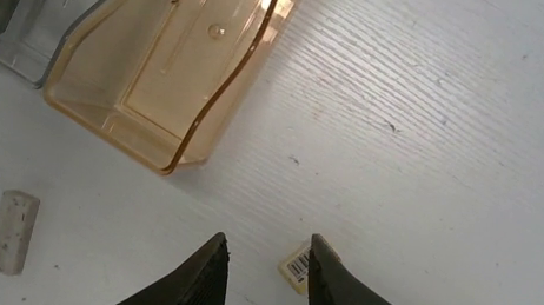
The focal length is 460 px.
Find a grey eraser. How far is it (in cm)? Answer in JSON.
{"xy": [18, 210], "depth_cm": 30.0}
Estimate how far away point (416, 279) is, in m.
0.281
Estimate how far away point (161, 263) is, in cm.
30.2
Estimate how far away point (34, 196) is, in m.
0.310
